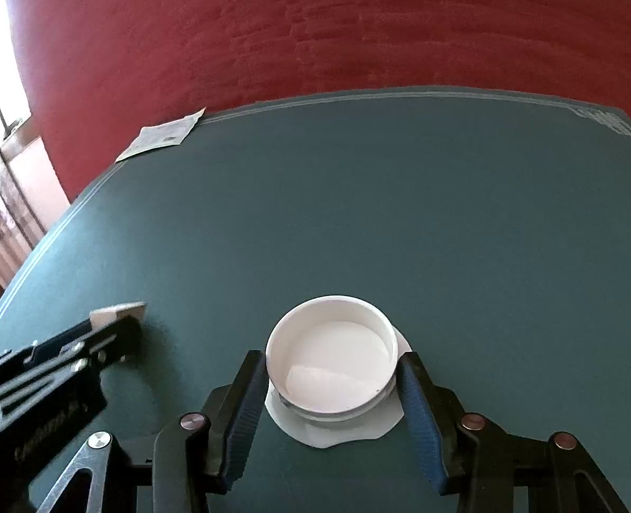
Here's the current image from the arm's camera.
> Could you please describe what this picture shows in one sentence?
A robot gripper's black fingers are on either side of a round white container on a dark green surface, with a red backdrop behind it and another black mechanical part at the left holding a small pale block.
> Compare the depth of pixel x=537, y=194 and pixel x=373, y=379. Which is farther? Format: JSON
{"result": "pixel x=537, y=194"}
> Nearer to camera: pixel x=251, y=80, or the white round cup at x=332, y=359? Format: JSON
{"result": "white round cup at x=332, y=359"}
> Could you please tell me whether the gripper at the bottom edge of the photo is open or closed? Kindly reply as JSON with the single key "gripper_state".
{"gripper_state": "open"}
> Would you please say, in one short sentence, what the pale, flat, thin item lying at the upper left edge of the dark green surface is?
It looks like a slip of paper or a label with some printing on it.
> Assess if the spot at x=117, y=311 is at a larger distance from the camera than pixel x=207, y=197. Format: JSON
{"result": false}
